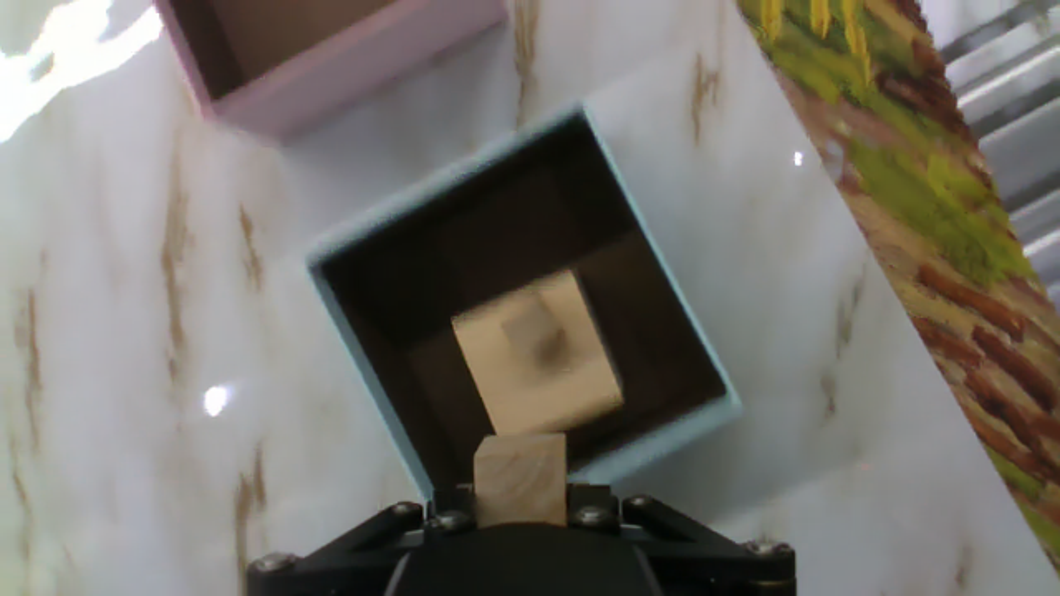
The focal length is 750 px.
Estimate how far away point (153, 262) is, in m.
0.413
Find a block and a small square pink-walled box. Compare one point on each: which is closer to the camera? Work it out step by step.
Block: pixel (527, 338), depth ≈ 32.2 cm
Small square pink-walled box: pixel (267, 57), depth ≈ 39.9 cm
Comparison: 32.2 < 39.9
Closer: block
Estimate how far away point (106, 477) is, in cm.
42.2
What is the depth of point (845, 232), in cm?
37.9
